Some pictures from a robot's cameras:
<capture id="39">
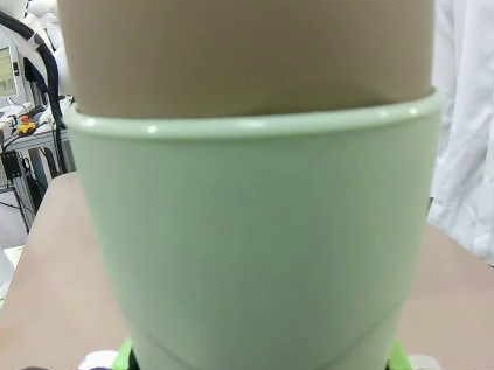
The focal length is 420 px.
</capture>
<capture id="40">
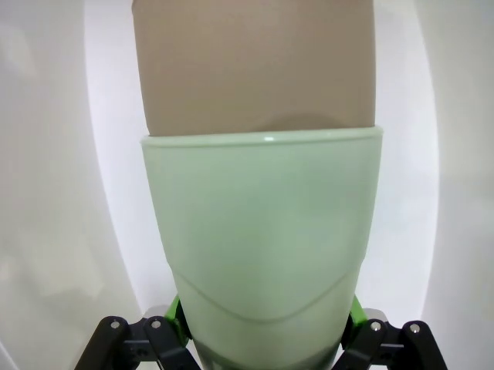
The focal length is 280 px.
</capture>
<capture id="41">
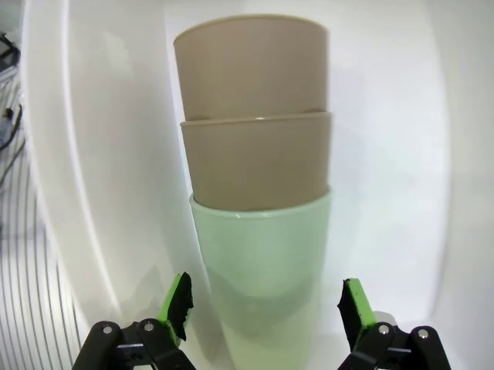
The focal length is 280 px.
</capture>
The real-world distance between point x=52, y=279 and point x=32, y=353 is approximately 19.0 cm.
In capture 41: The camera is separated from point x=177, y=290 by 11.5 cm.
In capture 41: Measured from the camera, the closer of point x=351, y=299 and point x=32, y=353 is point x=351, y=299.
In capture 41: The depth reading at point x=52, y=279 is 41.6 cm.
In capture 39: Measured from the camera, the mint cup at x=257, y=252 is 6.4 cm away.
